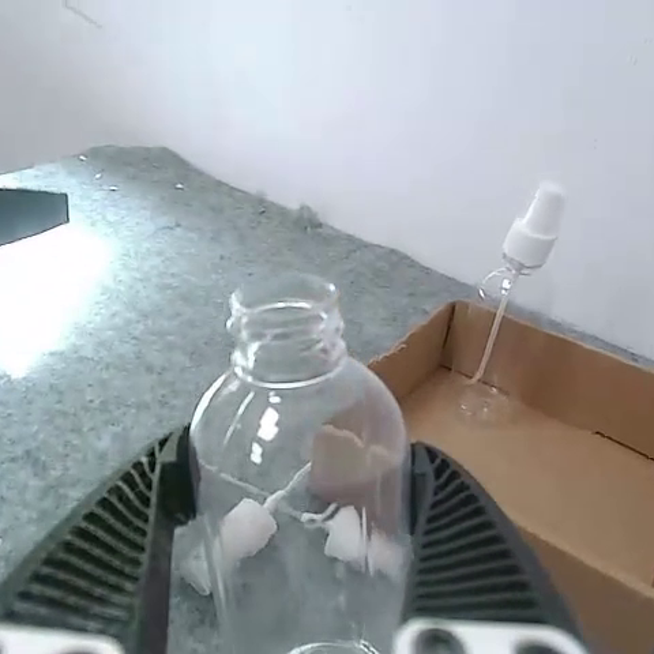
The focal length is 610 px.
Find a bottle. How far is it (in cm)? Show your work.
Pixel: (300, 442)
Endpoints: (200, 465), (408, 462)
Size in the image = sqrt((408 - 200)^2 + (465 - 462)^2) = 208 px
Physical size: about 4.0 cm
Distance = focal length * physical size / size in the image = 610 * 4.0 / 208 = 11.7 cm
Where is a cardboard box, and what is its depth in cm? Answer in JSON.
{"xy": [597, 462], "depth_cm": 36.9}
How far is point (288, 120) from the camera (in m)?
0.615
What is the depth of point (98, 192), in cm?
61.8
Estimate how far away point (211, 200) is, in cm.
63.5
